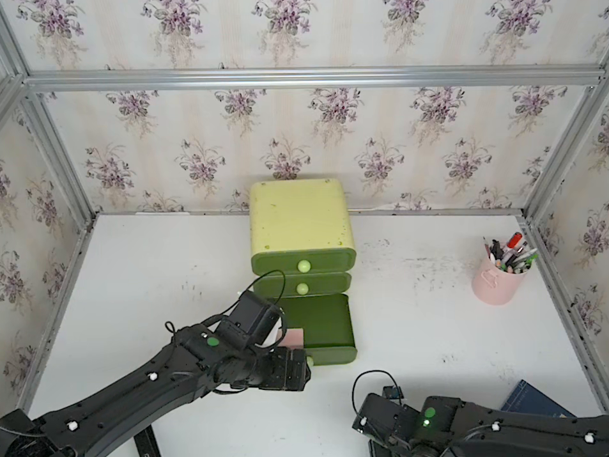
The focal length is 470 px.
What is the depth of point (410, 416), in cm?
66.2
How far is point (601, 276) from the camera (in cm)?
104.0
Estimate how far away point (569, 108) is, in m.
1.04
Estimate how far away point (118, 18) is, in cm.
89.4
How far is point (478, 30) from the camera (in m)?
0.93
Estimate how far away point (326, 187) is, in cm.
96.9
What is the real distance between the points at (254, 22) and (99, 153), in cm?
49.5
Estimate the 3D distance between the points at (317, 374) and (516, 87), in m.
0.75
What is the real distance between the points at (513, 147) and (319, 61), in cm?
52.6
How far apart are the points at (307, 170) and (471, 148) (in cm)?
40.6
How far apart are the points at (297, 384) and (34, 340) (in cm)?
66.7
